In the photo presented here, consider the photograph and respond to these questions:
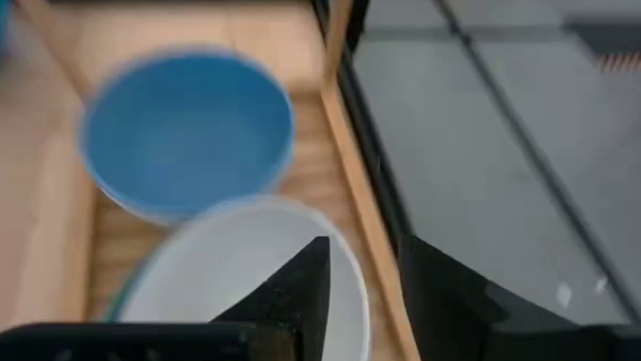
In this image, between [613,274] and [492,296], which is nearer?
[492,296]

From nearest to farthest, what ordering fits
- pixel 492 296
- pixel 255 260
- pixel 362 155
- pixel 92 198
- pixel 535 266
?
1. pixel 492 296
2. pixel 255 260
3. pixel 92 198
4. pixel 362 155
5. pixel 535 266

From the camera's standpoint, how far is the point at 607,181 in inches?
59.56

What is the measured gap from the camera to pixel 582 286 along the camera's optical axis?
123.0 centimetres

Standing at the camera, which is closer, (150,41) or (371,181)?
(371,181)

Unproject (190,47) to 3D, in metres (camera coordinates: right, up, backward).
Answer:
(-0.154, 0.159, -0.430)

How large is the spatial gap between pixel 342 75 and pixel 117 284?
0.30 metres

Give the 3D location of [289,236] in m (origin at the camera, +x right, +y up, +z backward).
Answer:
(-0.020, -0.035, -0.226)

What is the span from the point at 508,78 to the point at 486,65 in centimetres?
12.8

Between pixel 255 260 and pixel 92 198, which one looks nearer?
pixel 255 260

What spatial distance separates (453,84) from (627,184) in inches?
34.34

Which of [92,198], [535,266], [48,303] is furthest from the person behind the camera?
[535,266]

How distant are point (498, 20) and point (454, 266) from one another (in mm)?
2441

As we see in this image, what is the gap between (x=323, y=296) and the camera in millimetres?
83

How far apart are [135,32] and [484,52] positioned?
190.6 centimetres

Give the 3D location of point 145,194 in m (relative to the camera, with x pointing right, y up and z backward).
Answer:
(-0.133, -0.011, -0.273)

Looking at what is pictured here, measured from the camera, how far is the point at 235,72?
1.014ft

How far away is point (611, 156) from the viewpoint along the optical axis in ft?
5.23

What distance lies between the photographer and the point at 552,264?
126.5cm

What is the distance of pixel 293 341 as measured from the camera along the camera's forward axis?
53mm

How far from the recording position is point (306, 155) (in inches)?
14.19

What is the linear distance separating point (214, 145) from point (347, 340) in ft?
0.67

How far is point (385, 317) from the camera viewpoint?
0.28 m
